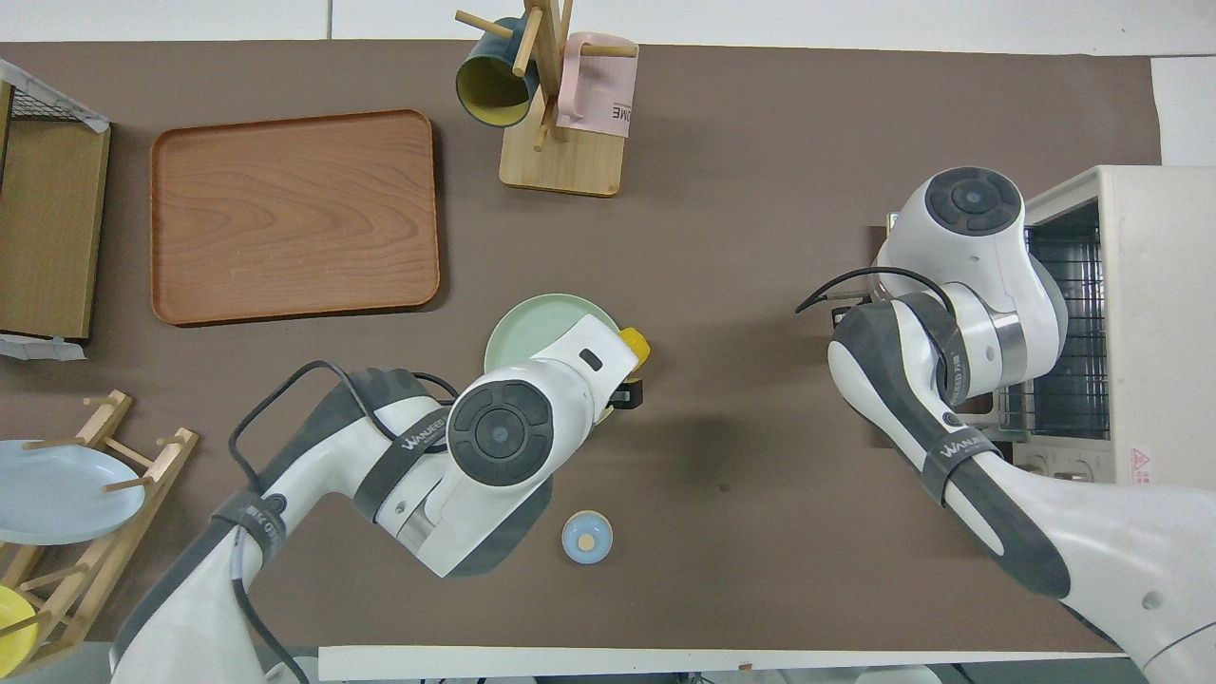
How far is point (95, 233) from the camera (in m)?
0.86
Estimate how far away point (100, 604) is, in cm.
81.0
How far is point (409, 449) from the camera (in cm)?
46.3
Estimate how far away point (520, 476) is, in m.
0.42
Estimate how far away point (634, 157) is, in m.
0.88
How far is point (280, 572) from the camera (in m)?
0.81
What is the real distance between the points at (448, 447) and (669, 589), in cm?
50.3
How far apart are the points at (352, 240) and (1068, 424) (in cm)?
94.8
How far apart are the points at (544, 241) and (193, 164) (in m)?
0.49
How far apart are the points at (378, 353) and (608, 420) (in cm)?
31.4
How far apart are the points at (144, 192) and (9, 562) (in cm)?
49.7
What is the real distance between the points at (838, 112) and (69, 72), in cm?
105.1
